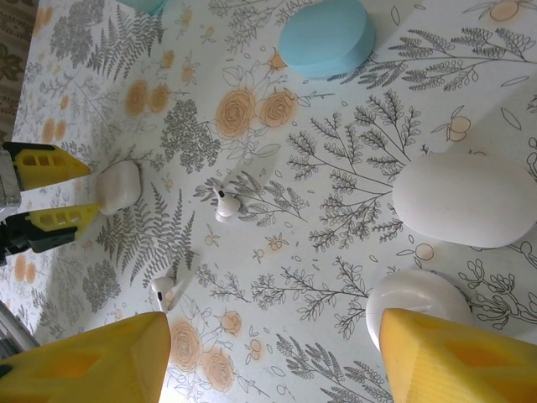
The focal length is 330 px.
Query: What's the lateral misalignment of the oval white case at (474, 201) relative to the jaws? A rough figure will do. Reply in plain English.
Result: Seen from the wrist camera, the oval white case at (474, 201) is offset from the fingertips by 9 cm right.
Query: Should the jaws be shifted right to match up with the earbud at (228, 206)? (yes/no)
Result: No
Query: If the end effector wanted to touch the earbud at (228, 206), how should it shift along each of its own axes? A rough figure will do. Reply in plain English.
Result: The hand-frame displacement from the fingertips to the earbud at (228, 206) is 3 cm left, 3 cm down and 15 cm forward.
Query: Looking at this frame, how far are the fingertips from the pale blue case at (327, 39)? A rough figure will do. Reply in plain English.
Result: Distance from the claw tips to the pale blue case at (327, 39) is estimated at 17 cm.
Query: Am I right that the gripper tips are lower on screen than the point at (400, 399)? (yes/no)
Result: No.
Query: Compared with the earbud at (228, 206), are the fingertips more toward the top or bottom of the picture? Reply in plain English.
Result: The fingertips are nearer the bottom of the picture than the earbud at (228, 206).
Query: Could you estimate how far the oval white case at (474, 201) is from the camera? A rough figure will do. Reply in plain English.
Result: From where the picture was taken, the oval white case at (474, 201) is about 14 cm away.
